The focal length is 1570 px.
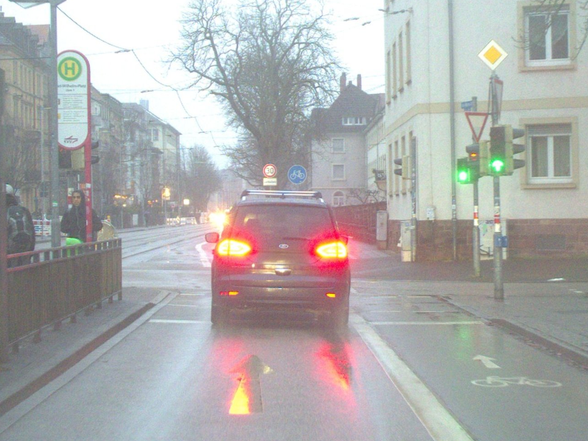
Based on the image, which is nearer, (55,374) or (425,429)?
(425,429)

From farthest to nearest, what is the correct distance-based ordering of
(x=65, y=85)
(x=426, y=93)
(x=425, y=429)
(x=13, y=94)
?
(x=426, y=93)
(x=65, y=85)
(x=13, y=94)
(x=425, y=429)

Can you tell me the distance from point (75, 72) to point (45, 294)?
651 cm

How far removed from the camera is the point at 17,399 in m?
12.1

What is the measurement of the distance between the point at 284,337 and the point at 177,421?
8.31m

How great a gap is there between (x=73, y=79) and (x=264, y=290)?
459 centimetres

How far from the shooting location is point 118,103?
71.7 feet

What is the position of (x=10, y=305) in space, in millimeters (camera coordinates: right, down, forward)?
(-2561, 765, 14243)

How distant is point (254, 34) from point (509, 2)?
38947mm

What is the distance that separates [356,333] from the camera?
19.7 meters

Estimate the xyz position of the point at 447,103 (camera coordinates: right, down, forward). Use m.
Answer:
(4.00, -3.05, 40.84)

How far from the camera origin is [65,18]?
19.0 meters

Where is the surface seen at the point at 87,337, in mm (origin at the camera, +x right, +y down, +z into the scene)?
(-2276, 1280, 17388)

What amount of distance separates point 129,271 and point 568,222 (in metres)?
17.8

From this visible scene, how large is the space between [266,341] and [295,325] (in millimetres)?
2869

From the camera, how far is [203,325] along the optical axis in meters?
20.7

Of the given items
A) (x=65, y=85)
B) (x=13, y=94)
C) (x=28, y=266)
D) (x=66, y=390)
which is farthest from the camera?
(x=65, y=85)

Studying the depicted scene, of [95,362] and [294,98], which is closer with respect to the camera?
[95,362]

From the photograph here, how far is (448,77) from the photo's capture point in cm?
4079

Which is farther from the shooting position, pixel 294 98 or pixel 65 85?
pixel 294 98

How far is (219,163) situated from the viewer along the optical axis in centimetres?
6848

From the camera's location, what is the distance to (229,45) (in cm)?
6807

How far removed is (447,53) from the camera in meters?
40.8
